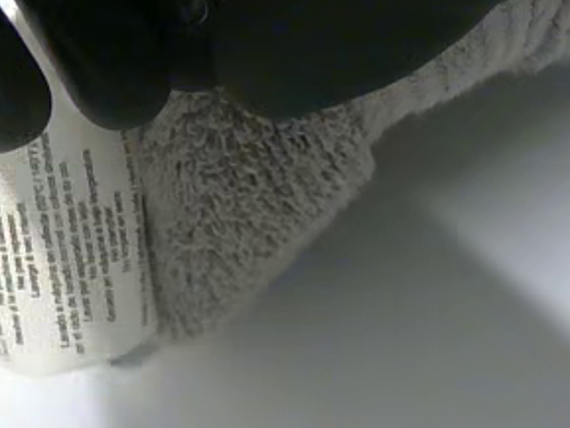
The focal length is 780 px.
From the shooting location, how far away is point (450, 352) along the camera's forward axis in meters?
0.22

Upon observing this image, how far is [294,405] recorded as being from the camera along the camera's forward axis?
0.23 m

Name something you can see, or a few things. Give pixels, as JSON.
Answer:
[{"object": "white printed care label", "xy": [50, 253]}]

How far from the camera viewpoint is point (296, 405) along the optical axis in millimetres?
229

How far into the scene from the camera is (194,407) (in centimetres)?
24.4
